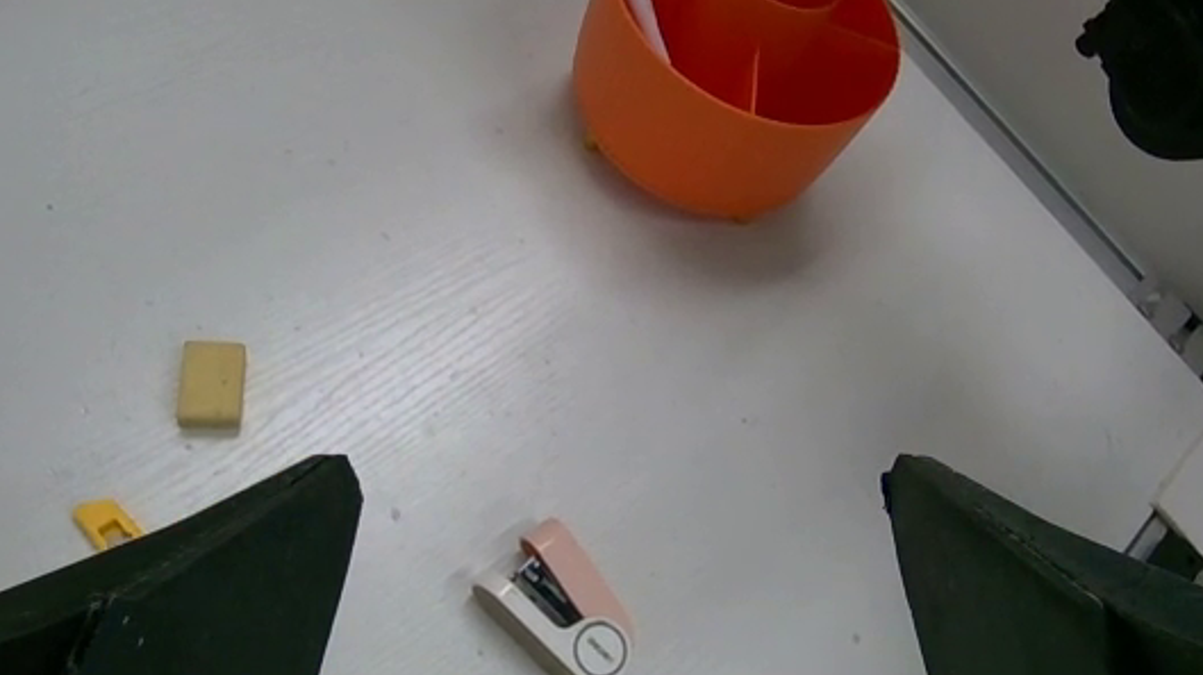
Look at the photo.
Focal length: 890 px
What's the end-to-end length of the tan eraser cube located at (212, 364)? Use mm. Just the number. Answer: 34
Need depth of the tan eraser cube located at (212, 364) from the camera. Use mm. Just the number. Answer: 344
